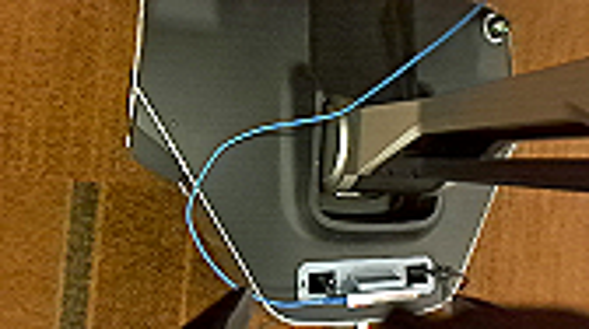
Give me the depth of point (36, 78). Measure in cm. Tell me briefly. In camera coordinates, point (36, 78) has a depth of 60cm.
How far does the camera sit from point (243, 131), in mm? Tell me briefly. From where the picture was taken, point (243, 131) is about 402mm away.
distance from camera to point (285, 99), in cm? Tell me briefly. Point (285, 99) has a depth from the camera of 42cm.
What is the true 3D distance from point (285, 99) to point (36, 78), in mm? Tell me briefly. The vector from point (285, 99) to point (36, 78) has a length of 519mm.
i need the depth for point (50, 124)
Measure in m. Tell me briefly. Point (50, 124) has a depth from the camera of 0.61m.
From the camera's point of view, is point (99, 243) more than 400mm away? Yes
